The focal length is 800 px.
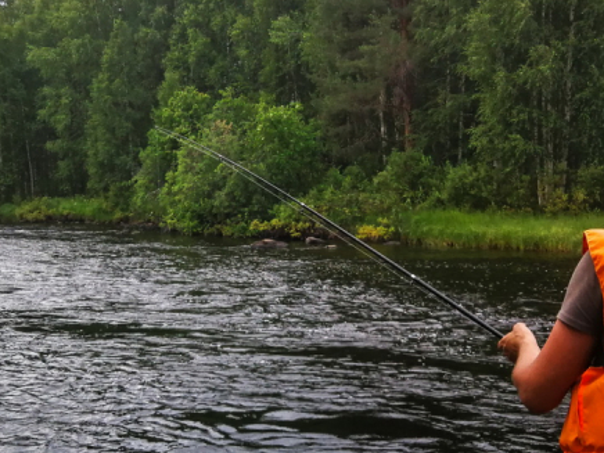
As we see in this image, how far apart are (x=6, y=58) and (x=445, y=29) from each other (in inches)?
1803

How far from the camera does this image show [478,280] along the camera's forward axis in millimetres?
20910

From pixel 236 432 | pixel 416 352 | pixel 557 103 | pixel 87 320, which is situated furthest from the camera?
pixel 557 103

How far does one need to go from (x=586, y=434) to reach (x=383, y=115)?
1735 inches

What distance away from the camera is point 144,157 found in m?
53.8

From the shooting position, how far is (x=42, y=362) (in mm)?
12127

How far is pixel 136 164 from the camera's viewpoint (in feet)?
200

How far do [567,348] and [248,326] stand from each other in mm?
12380

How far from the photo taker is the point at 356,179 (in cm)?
4434

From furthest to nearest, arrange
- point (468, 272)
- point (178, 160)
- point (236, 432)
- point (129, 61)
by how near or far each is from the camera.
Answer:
1. point (129, 61)
2. point (178, 160)
3. point (468, 272)
4. point (236, 432)

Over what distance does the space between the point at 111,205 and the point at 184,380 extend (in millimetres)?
50954

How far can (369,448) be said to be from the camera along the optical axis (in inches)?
320

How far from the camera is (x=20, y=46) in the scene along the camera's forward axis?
2872 inches

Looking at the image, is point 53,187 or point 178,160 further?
point 53,187

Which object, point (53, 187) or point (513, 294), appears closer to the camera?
point (513, 294)

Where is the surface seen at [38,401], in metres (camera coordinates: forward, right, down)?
(9.93, -3.32, 2.19)

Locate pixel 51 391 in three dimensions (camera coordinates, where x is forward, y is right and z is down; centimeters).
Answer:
(1039, -329, 217)

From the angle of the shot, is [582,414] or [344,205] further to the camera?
[344,205]

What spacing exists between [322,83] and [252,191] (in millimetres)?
9366

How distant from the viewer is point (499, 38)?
3695 cm

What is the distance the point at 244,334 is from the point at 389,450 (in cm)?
649

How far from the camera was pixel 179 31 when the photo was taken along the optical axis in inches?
2397

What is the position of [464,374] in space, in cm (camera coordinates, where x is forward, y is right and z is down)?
(1140, 232, 211)
